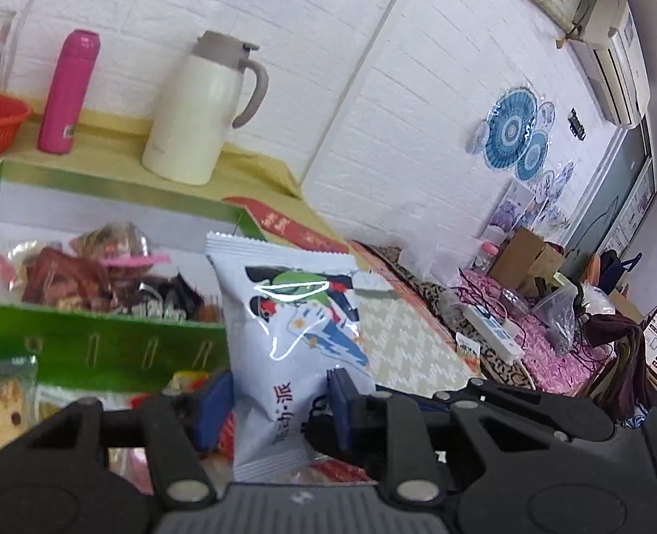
the point at (258, 155)/the point at (149, 134) closer to camera - The point at (149, 134).
Euclidean the point at (401, 280)–the point at (154, 110) - 657 mm.
distance from camera to the point at (491, 272) - 1539 mm.
the point at (154, 110) z-depth - 620 mm.
the point at (401, 280) depth estimate - 928 mm.
the point at (623, 342) depth value - 1297 mm.
camera-to-point at (422, 477) distance - 63 mm.
d(the point at (258, 155), the point at (422, 477)) - 782 mm.
